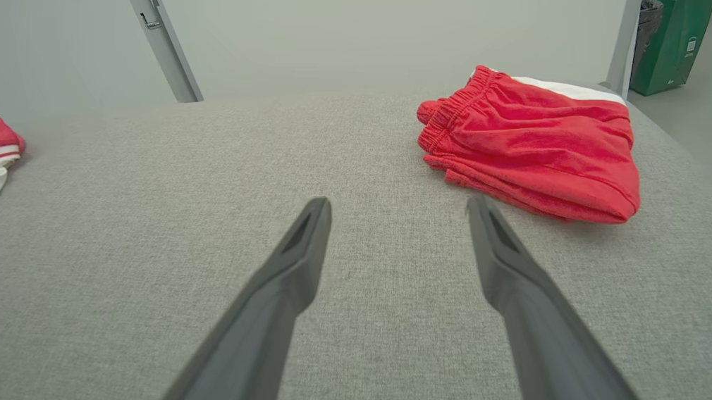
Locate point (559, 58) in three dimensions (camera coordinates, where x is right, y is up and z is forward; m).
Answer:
(0.399, 0.277, 0.634)

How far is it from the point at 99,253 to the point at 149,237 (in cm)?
3.7

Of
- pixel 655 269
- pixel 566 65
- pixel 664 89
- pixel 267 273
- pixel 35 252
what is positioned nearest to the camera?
pixel 267 273

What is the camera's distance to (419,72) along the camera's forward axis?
70.5 centimetres

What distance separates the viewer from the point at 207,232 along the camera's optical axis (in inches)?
10.43

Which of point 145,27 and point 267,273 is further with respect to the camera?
point 145,27

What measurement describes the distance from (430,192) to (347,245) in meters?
0.075

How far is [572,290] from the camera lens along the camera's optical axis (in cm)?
18.7

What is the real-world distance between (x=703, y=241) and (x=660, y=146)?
0.388 ft

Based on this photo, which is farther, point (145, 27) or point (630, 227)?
point (145, 27)

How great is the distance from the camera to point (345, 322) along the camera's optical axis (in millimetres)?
202

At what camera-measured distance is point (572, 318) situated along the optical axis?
0.064 m

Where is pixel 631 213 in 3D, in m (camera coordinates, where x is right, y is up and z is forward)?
(0.156, -0.008, 0.184)

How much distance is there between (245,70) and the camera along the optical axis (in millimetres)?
789

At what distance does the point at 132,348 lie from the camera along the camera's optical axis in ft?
0.705

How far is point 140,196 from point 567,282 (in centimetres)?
32.8

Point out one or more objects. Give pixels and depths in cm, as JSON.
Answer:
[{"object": "green bin", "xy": [672, 26], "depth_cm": 94.5}]

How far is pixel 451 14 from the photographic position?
62.2 centimetres
